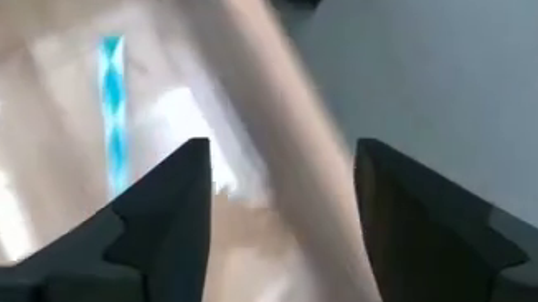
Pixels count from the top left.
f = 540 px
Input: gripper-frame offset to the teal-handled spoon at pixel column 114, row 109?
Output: Left: 0.079 m, down: 0.071 m, forward: 0.180 m.
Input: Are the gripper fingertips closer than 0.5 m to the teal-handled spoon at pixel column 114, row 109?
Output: Yep.
